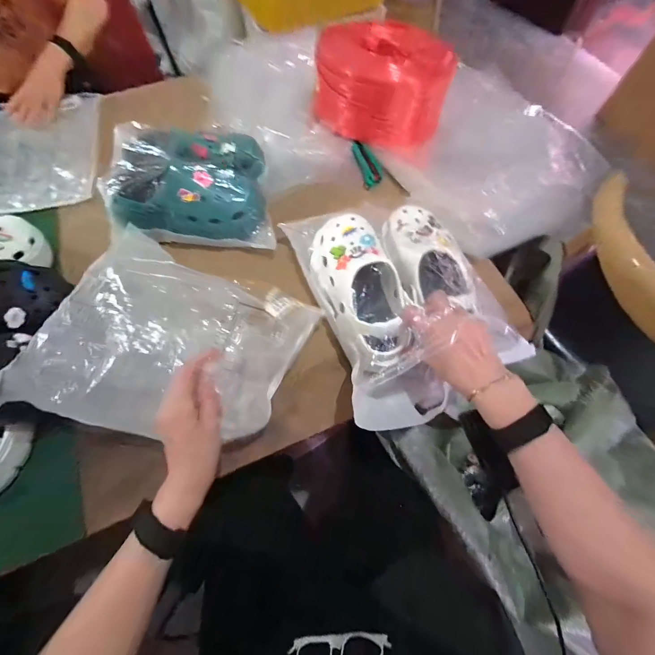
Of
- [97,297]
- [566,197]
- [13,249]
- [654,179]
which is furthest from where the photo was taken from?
[654,179]

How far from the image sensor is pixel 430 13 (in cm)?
145.9

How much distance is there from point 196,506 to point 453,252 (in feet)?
1.511

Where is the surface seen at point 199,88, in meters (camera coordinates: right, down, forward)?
(-0.338, -0.630, 0.837)

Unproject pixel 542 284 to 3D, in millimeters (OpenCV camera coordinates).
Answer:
(426, -85, 628)

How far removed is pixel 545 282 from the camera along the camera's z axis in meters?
0.626

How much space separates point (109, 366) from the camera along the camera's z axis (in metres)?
0.381

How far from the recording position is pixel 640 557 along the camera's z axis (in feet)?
0.847

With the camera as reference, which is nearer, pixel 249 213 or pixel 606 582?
pixel 606 582

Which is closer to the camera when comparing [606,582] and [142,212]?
[606,582]

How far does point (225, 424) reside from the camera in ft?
1.261

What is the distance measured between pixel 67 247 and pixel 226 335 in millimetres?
414

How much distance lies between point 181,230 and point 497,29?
250.1cm

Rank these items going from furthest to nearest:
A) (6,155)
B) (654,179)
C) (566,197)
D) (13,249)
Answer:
(654,179)
(6,155)
(566,197)
(13,249)

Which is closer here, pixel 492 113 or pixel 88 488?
pixel 88 488

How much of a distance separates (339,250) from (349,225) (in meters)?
0.049

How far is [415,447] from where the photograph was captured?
20.51 inches

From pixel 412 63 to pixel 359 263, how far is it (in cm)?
46.8

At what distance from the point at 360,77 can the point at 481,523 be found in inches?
33.45

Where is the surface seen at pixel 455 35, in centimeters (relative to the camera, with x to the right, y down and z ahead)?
(84.5, -193.2, 210.0)

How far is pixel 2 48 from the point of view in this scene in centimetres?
68.1

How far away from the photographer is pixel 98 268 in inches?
17.40

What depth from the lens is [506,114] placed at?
1.993ft
